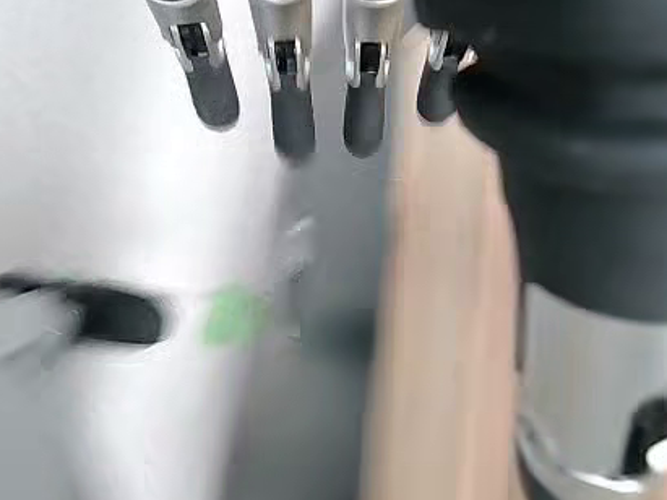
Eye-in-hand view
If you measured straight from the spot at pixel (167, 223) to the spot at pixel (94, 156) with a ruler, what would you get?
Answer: 10.8 cm
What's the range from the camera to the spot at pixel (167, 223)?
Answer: Around 60.2 cm.
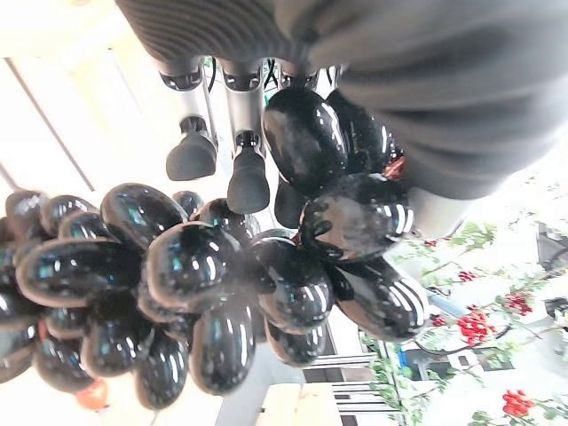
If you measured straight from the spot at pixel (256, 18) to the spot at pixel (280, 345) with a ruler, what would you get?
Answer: 8.8 cm
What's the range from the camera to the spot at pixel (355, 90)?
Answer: Around 6.1 cm.
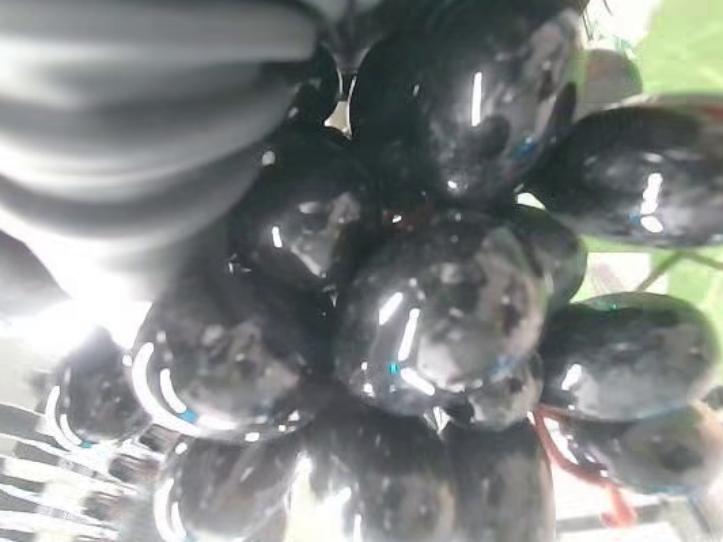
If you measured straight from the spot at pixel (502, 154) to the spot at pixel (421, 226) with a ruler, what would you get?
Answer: 1.7 cm
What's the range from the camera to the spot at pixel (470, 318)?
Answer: Around 6.4 cm.
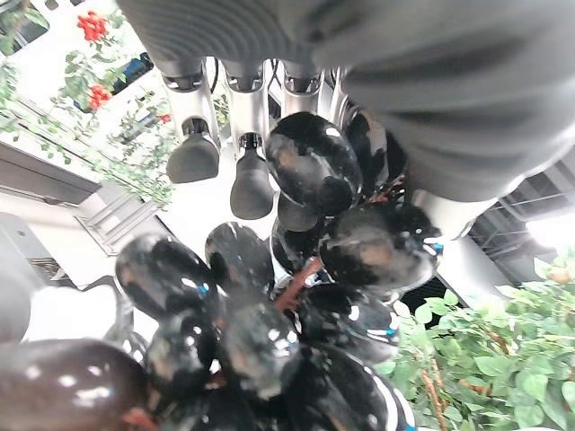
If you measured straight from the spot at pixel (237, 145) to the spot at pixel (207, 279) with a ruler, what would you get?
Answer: 7.5 cm
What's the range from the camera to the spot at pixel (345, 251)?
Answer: Around 7.5 cm.
